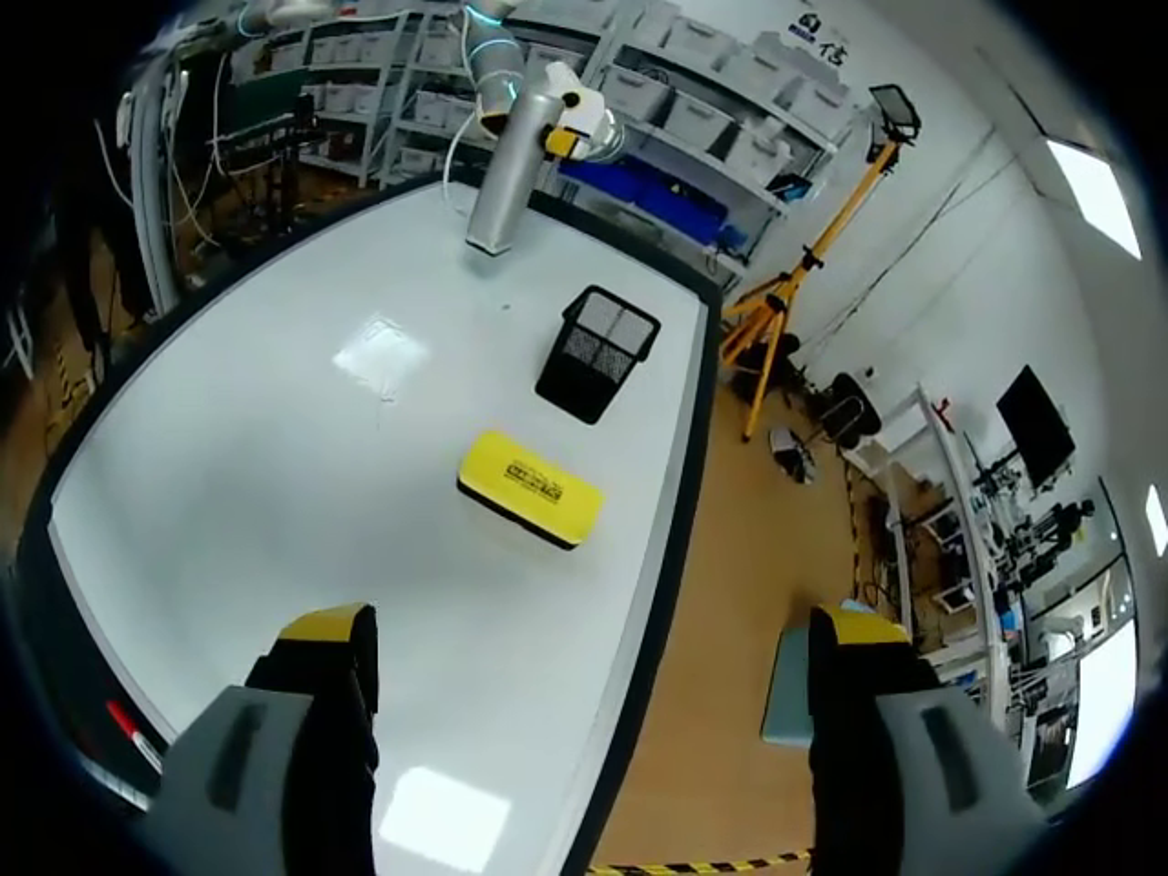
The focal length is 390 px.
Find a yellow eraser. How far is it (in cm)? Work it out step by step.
Position in the image: (504, 475)
Endpoints: (468, 455), (593, 527)
Apparent size = sqrt((593 - 468)^2 + (527 - 455)^2) = 144 px
Actual size: about 10.9 cm
Distance from the camera = focal length * actual size / apparent size = 390 * 10.9 / 144 = 29.5 cm
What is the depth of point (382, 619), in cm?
21.2
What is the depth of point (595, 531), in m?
0.317
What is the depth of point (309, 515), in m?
0.225
